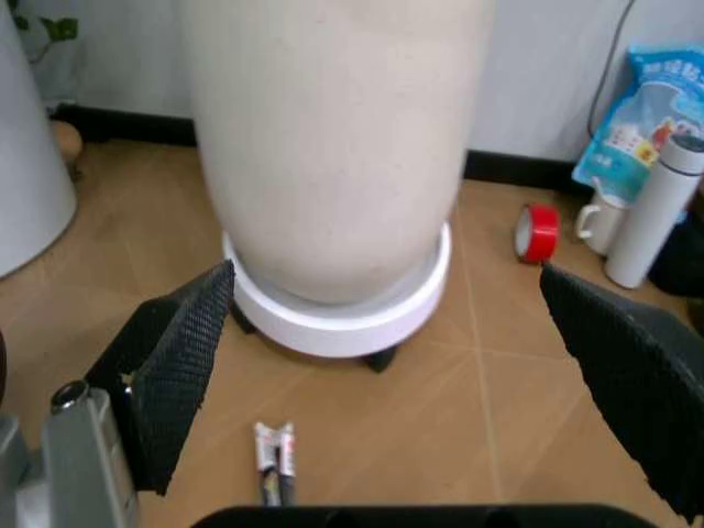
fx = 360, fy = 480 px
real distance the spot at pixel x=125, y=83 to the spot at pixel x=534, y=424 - 1.088 meters
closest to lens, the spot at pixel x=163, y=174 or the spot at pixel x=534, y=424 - the spot at pixel x=534, y=424
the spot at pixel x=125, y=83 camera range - 0.921 meters
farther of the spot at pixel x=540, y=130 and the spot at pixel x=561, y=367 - the spot at pixel x=540, y=130
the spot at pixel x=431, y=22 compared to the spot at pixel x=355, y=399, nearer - the spot at pixel x=431, y=22
